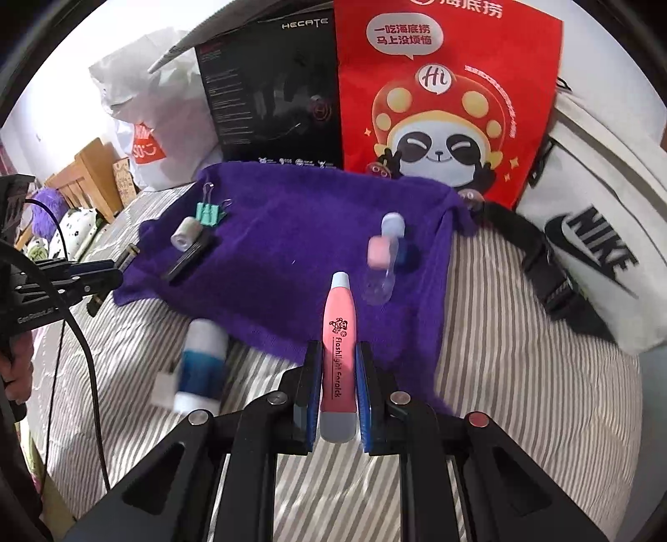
In terms of distance to the camera, which is greater: the blue-and-white cylindrical bottle at <199, 363> or the pink flashlight earpick pen at <339, 355>? the blue-and-white cylindrical bottle
What's the depth of point <312, 415> in this frame? 0.072 meters
Is point <365, 488> or is point <346, 201> the farther one from the camera? point <346, 201>
If you measured from the camera, would point <322, 462> or point <309, 181> be closer? point <322, 462>
Distance from camera: which is greater, point <312, 158> or point <440, 374>? point <312, 158>
